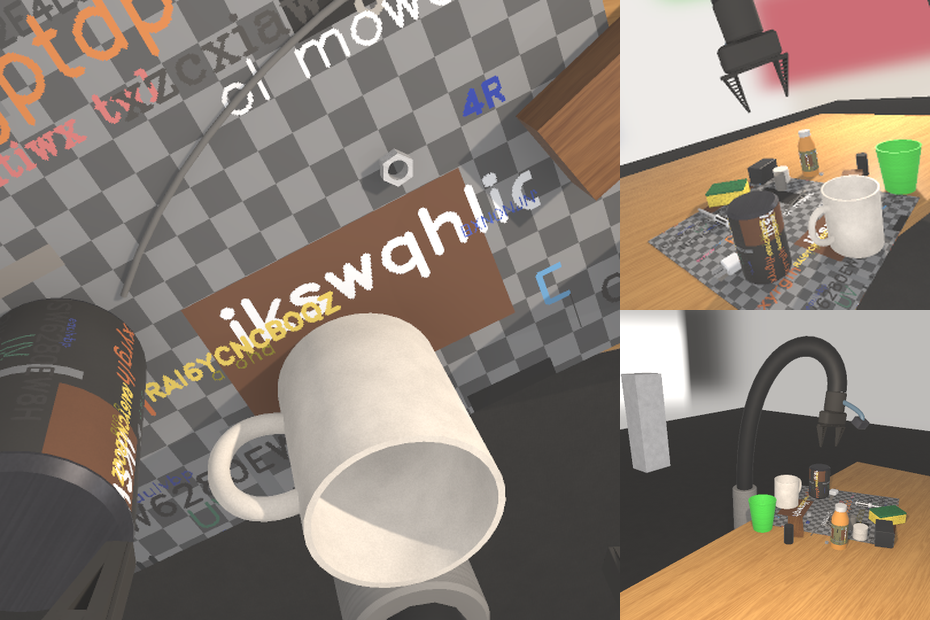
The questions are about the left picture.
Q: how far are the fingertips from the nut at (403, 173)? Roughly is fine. 23 centimetres.
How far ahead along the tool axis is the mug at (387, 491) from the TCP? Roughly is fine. 19 centimetres.
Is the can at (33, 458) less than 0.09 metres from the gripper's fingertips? No.
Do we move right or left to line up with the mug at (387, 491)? Right.
